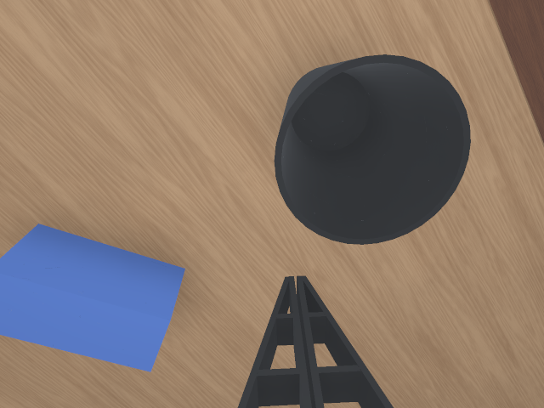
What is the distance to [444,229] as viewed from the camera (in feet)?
1.003

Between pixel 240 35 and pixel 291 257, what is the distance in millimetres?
169

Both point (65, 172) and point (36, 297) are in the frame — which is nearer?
point (36, 297)

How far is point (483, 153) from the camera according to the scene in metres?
0.280

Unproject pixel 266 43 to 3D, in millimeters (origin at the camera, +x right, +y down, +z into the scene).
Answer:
(-4, -102, 243)

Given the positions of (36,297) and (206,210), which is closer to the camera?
(36,297)

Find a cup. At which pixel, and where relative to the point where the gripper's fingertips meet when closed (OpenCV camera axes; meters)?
(371,148), offset (0.054, -0.070, 0.093)

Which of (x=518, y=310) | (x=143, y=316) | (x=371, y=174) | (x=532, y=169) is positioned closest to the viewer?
(x=371, y=174)

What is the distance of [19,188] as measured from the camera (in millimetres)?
276

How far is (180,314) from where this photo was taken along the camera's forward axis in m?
0.330

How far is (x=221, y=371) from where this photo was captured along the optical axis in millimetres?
359

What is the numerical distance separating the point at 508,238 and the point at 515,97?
115mm

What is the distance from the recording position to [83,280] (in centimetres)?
25.6

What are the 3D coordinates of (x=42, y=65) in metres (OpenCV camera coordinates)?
(-0.146, -0.087, 0.243)

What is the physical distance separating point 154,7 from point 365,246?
226 millimetres

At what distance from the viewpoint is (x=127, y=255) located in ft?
0.972

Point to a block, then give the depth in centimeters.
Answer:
[87,297], 24.5 centimeters

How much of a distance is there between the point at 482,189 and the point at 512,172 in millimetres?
24

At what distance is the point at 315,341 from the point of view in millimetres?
135
